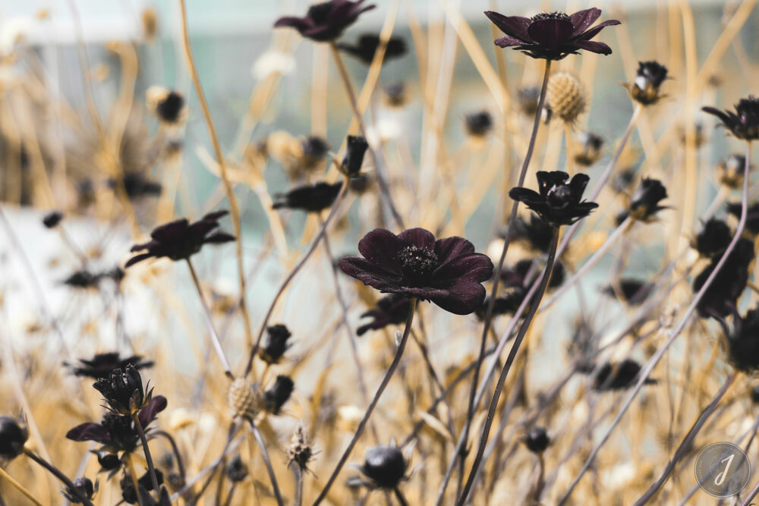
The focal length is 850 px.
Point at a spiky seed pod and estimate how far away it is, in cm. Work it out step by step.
Position in the image: (566, 96)
Edge pixels: (559, 72), (572, 122)
Apparent size = sqrt((572 - 559)^2 + (122 - 72)^2) = 52 px
True size: about 1.7 cm
Depth = focal length * true size / apparent size = 850 * 1.7 / 52 = 27.8 cm
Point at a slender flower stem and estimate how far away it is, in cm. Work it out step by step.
Position in the image: (293, 275)
Edge pixels: (244, 375), (346, 177)
Apparent size = sqrt((346 - 244)^2 + (375 - 177)^2) = 223 px
True size: about 6.7 cm
Depth = focal length * true size / apparent size = 850 * 6.7 / 223 = 25.5 cm
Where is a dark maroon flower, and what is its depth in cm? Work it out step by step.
Position in the image: (423, 268)
Edge pixels: (342, 259), (486, 280)
Apparent size = sqrt((486 - 342)^2 + (280 - 259)^2) = 146 px
True size: about 3.9 cm
Depth = focal length * true size / apparent size = 850 * 3.9 / 146 = 22.7 cm
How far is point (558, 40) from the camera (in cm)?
22.3
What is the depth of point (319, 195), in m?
0.296
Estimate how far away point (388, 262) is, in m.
0.230
